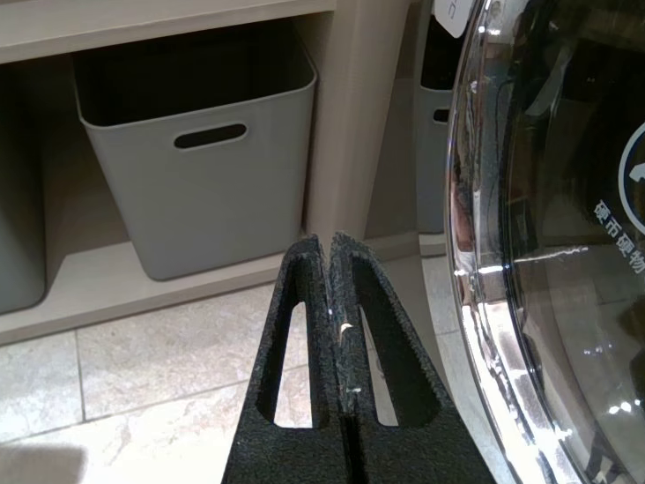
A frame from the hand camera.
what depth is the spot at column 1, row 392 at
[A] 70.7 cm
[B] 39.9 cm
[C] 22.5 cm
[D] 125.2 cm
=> [A]
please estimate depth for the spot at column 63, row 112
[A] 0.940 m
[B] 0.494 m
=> [A]
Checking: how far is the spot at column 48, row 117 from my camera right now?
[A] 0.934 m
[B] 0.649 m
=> [A]
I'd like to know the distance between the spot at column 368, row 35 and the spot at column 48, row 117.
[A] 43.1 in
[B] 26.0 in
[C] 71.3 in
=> [B]
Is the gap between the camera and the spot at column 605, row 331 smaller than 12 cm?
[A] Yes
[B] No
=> [B]
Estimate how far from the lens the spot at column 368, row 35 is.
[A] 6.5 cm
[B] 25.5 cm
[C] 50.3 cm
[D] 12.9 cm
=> [C]
